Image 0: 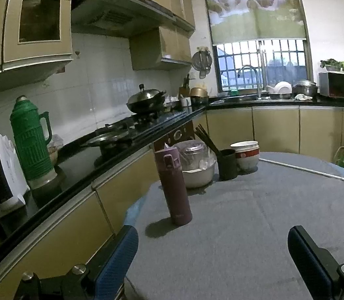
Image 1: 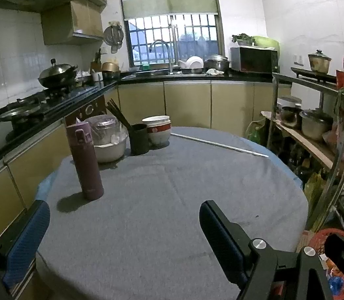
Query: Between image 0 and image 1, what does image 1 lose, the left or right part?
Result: left
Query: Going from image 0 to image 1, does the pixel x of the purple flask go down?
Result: yes
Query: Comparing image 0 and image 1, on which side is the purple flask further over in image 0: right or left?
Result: right
